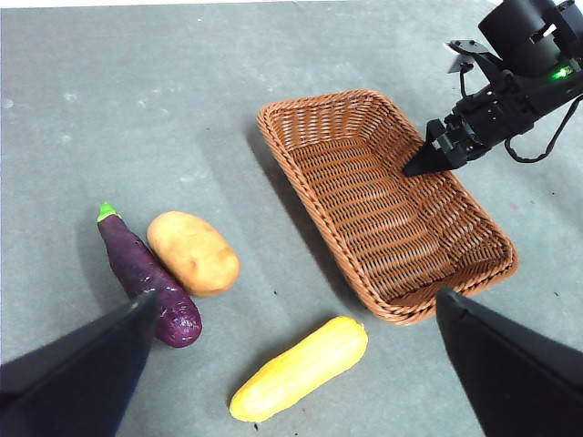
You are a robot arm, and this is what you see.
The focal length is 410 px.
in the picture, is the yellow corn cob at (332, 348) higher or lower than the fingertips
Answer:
Lower.
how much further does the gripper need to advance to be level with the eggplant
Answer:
About 20.5 cm.
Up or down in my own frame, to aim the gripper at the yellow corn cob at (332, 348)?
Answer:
Down.
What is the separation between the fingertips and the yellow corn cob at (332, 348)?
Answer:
About 23.8 cm.
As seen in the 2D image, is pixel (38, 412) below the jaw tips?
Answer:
Yes.
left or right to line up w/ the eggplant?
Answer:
Left.
